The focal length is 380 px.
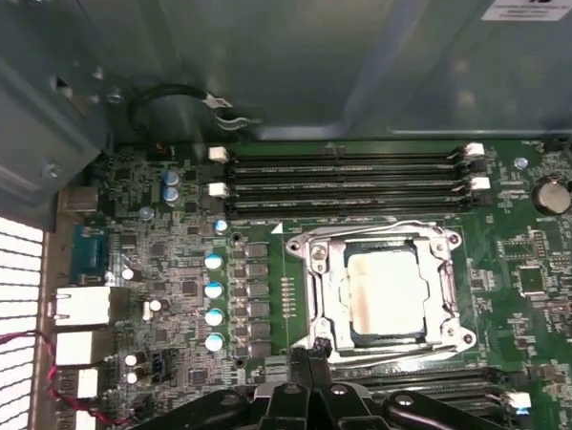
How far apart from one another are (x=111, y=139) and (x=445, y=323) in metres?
0.198

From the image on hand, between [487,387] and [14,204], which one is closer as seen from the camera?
[14,204]

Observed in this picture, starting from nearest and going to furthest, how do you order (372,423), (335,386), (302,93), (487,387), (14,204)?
(372,423)
(335,386)
(14,204)
(302,93)
(487,387)

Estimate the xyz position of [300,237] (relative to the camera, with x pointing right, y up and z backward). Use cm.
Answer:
(0.8, -1.3, -21.6)

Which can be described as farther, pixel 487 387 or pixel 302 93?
pixel 487 387

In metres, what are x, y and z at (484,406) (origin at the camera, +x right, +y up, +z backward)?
(0.107, -0.103, -0.201)

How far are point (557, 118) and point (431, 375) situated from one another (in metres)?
0.166

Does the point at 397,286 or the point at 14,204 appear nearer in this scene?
the point at 14,204

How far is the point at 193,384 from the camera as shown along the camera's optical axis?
19.5 centimetres

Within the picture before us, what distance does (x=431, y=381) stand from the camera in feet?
0.665

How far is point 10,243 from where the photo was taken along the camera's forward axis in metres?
0.147

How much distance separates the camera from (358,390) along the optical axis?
11.0cm

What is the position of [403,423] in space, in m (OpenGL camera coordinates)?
(0.031, -0.055, -0.100)

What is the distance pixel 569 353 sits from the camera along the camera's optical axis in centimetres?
21.6

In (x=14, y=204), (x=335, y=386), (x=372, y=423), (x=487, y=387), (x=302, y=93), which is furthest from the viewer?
(x=487, y=387)

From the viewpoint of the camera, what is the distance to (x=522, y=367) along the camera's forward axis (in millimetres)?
212

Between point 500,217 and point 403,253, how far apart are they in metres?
0.071

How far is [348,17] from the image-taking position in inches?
5.26

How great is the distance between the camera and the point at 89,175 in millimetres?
210

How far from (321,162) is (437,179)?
71 mm

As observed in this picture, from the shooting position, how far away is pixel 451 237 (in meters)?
0.224

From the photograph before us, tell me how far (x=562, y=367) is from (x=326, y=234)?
0.509ft

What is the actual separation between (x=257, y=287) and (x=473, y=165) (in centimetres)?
14.2
